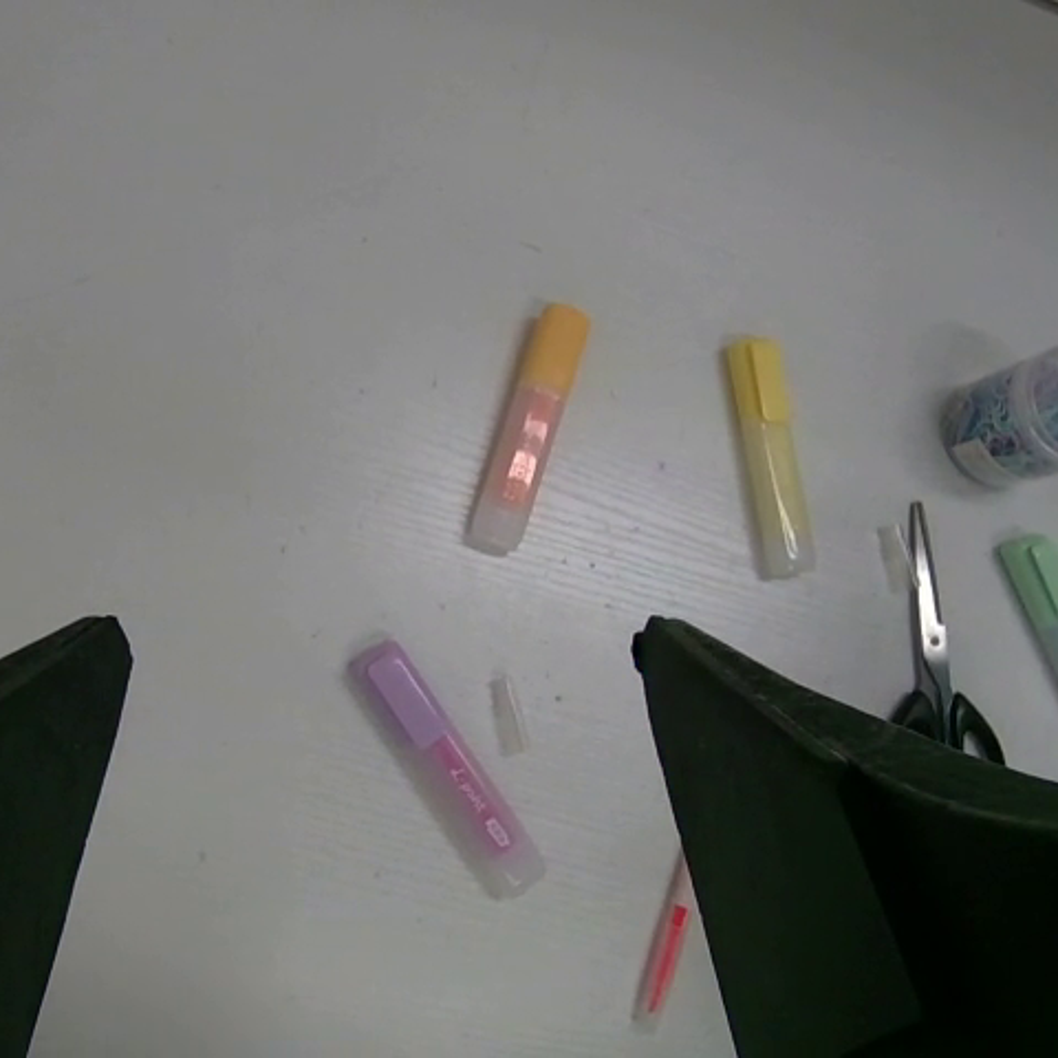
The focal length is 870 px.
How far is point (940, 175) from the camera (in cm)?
47.9
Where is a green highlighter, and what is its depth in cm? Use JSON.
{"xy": [1034, 563], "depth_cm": 42.6}
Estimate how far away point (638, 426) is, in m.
0.413
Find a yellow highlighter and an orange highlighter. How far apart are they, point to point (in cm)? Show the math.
Yellow highlighter: at (754, 358), depth ≈ 41.5 cm
Orange highlighter: at (558, 336), depth ≈ 39.5 cm
Difference in the image plane ≈ 9.9 cm
Depth difference = 41.5 - 39.5 = 2.0 cm
Total distance = √(difference in the image plane² + depth difference²) = √(9.9² + 2.0²) = 10.1 cm
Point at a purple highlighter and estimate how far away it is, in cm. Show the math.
Position in the image: (510, 865)
Opposite edges: (372, 648), (525, 888)
Span in the image = √((525 - 372)² + (888 - 648)²) = 285 px
True span ≈ 11.7 cm
Distance from the camera = focal length · true span / span in the image = 870 · 11.7 / 285 = 35.7 cm
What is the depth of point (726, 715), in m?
0.111
